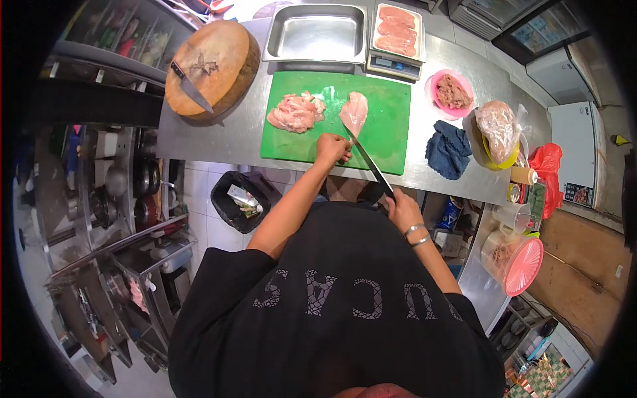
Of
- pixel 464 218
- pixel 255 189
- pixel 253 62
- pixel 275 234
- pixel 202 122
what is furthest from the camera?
pixel 464 218

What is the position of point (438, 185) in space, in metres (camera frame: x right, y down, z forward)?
(0.365, -0.049, 0.594)

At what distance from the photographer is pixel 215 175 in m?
1.495

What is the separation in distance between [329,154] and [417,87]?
0.382m

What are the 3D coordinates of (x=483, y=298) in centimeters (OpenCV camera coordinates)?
(81.1, 50.7, 72.4)

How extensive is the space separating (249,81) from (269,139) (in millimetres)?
220

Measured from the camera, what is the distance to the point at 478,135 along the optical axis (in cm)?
53.6

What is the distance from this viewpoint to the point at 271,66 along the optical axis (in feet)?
1.815

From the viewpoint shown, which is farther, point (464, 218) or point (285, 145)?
point (464, 218)

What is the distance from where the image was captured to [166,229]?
1286 millimetres

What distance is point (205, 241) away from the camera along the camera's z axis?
5.089 ft

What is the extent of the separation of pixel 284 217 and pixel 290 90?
39.9cm

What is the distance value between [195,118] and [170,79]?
21.7cm

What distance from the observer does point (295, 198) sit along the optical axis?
451 mm

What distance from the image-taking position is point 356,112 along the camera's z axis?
21.62 inches

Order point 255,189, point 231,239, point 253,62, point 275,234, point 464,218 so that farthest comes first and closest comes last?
point 231,239
point 464,218
point 255,189
point 253,62
point 275,234

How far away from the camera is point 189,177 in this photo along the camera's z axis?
4.844ft

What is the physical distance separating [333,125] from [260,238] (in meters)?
0.382

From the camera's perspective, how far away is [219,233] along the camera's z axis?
5.124 feet

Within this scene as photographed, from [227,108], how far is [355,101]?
41.7 centimetres

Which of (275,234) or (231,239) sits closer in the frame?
(275,234)

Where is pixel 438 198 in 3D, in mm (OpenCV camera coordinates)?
(751, -12, 1225)

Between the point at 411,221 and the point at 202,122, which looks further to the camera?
the point at 202,122
